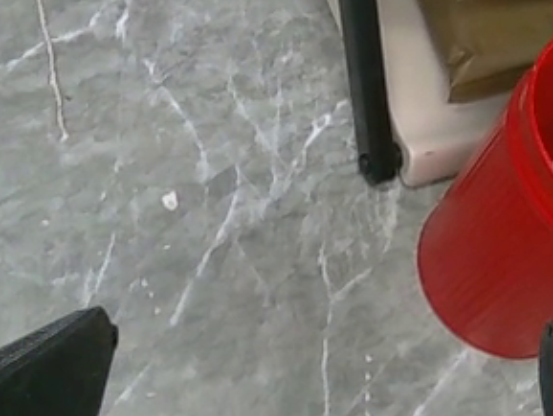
<question>Distance from pixel (429, 171) to pixel (39, 286), in cm? Round it.</question>
<answer>Estimated: 22 centimetres.</answer>
<question>Distance from pixel (328, 411) to pixel (157, 344), in cm? Round it.</question>
<answer>Estimated: 9 centimetres.</answer>
<question>Distance from pixel (437, 336) to pixel (194, 89), in cm? Round it.</question>
<answer>Estimated: 20 centimetres.</answer>
